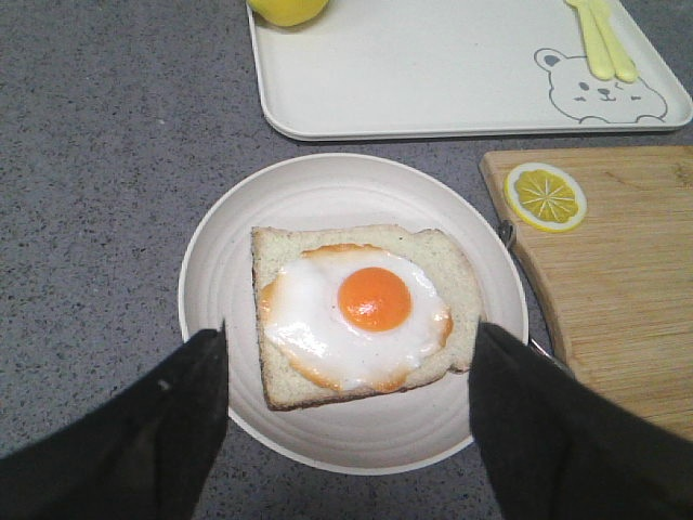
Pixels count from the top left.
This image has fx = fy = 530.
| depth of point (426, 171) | 39.8 centimetres |
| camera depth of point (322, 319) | 28.9 centimetres |
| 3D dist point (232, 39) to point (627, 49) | 37.4 centimetres |
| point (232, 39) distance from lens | 44.2 centimetres |
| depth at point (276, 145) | 38.8 centimetres |
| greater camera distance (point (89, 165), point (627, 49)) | point (627, 49) |
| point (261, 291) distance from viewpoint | 29.4 centimetres |
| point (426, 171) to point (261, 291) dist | 16.9 centimetres |
